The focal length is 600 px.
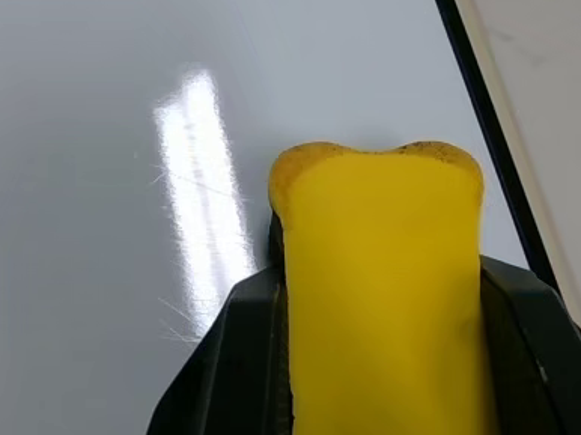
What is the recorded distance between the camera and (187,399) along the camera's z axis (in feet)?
0.22

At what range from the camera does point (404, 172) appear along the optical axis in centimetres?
9.1

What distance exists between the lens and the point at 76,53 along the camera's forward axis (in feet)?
0.38

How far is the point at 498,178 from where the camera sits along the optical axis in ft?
0.42

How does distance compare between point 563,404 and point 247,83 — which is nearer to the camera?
point 563,404

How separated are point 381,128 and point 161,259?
50 millimetres

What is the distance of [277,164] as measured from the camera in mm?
94

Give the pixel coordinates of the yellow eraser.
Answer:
[374, 349]

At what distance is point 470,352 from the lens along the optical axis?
3.20 inches

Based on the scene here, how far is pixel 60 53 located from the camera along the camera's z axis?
0.380 ft

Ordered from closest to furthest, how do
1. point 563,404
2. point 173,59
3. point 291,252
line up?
1. point 563,404
2. point 291,252
3. point 173,59

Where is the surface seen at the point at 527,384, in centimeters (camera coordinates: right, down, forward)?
(2.8, 2.0, 6.9)

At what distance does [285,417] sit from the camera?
7.0cm

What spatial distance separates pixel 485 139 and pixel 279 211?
6.1 centimetres

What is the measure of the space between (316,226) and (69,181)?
4.8 centimetres

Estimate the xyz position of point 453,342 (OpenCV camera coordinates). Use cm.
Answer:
(2.3, 1.7, 8.1)

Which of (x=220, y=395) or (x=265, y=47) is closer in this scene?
(x=220, y=395)
